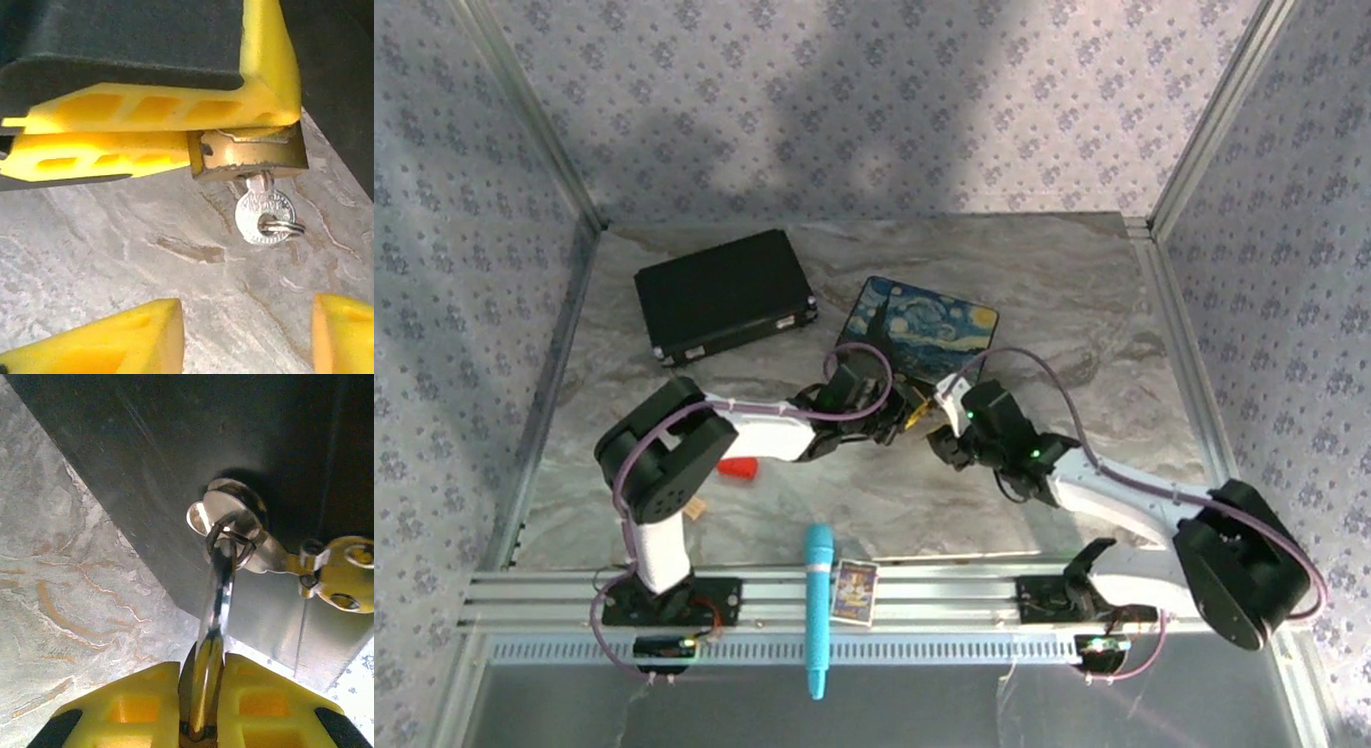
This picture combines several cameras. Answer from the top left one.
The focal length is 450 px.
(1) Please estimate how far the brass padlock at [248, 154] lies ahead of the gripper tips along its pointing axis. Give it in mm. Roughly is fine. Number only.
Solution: 23
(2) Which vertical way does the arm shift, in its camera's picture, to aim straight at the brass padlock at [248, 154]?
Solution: up
